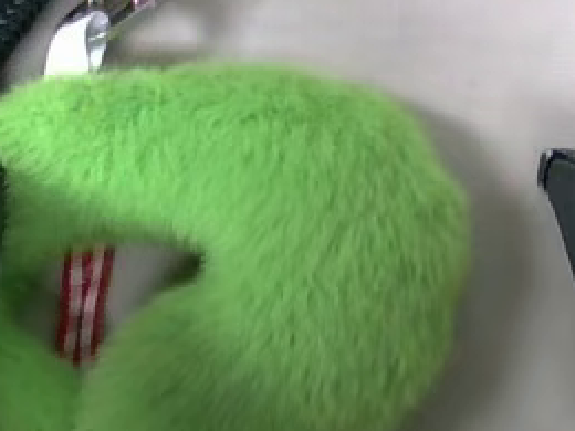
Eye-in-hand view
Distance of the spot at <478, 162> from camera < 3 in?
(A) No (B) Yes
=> (A)
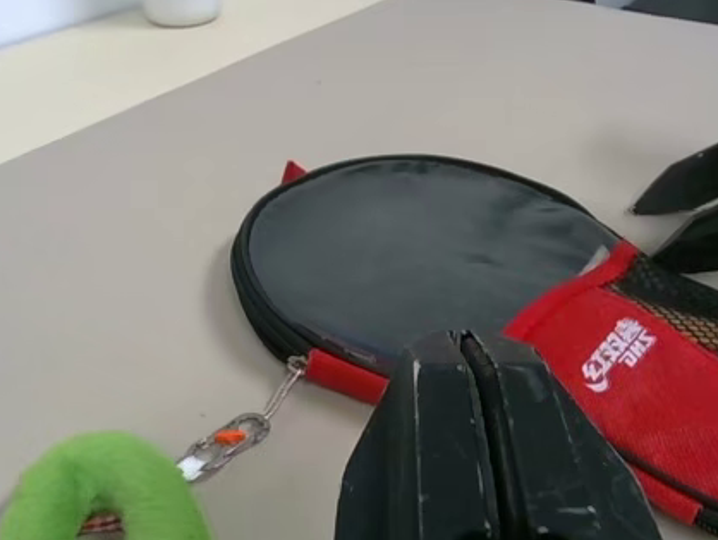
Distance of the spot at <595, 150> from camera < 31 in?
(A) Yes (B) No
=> (A)
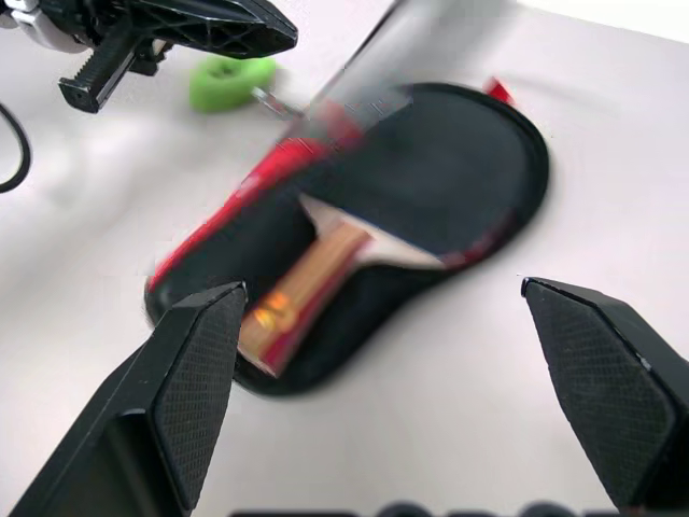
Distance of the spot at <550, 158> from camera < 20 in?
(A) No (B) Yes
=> (B)
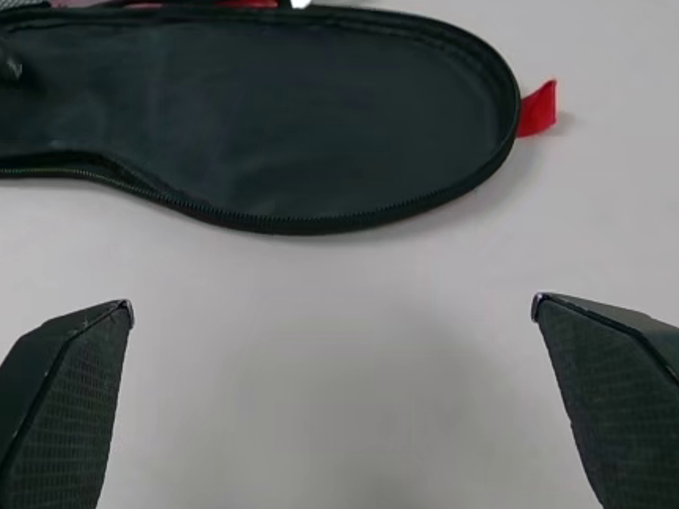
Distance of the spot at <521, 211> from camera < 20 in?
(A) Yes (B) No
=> (A)
